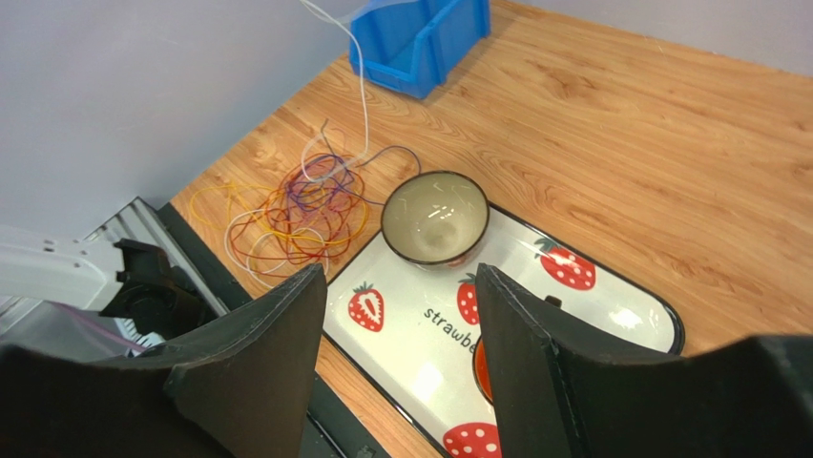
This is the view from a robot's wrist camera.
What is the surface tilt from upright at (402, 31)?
3°
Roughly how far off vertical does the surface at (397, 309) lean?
90°
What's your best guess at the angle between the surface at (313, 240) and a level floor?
1°
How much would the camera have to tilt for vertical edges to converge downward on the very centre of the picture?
34°
